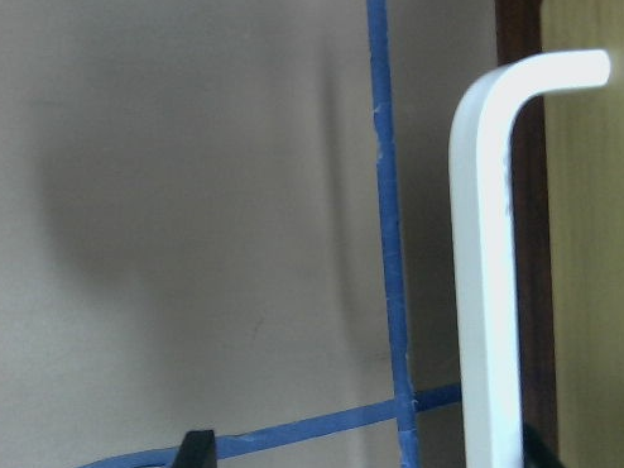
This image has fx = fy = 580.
front-most of the white handle at (485, 315), the spot at pixel (360, 75)	the white handle at (485, 315)
the spot at pixel (445, 12) camera distance	11.3 in
viewer distance to the spot at pixel (326, 221)	10.9 in
distance camera to the spot at pixel (259, 249)	10.6 in
the spot at pixel (303, 294) z distance from camera	10.9 in
the spot at pixel (581, 49) camera distance	6.5 in
the spot at pixel (431, 168) z-depth	11.5 in
